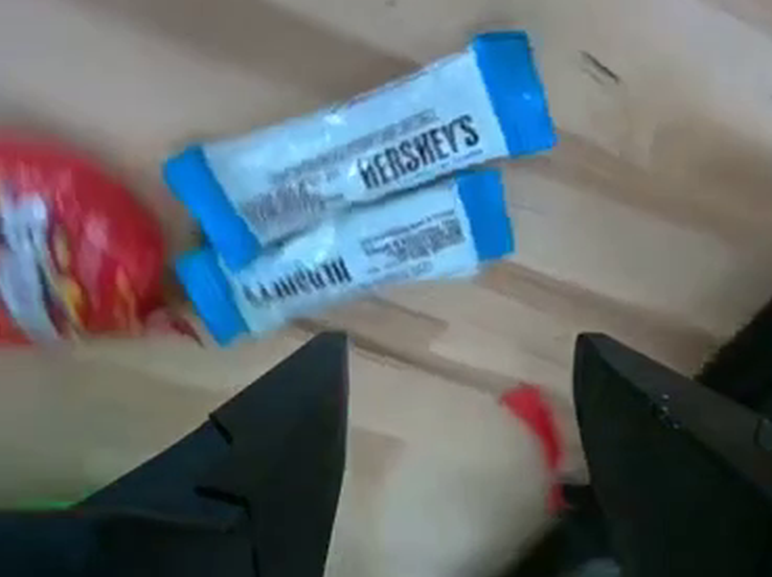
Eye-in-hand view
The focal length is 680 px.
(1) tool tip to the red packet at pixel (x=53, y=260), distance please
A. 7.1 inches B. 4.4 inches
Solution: B
